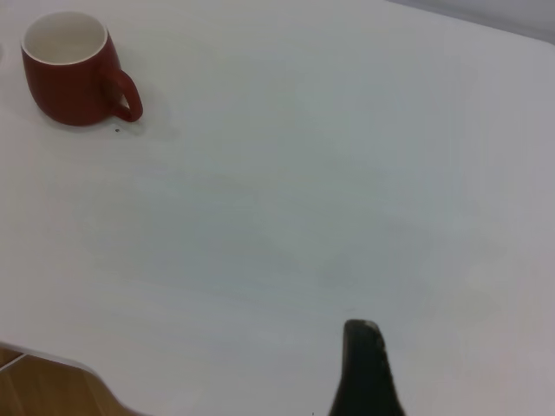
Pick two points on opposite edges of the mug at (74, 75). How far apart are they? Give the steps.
Physical size ≈ 9.5 cm
Endpoints: (32, 96), (117, 55)
Apparent size = √((117 − 32)² + (96 − 55)²) = 94 px
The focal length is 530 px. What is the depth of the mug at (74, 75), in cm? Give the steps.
Depth = focal length × physical size / apparent size = 530 × 9.5 / 94 = 53.6 cm
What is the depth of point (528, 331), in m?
0.49
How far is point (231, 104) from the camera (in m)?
0.60
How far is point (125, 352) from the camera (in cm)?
45.3
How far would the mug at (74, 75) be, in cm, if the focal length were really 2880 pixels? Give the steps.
Depth = focal length × physical size / apparent size = 2880 × 9.5 / 94 = 291.1 cm
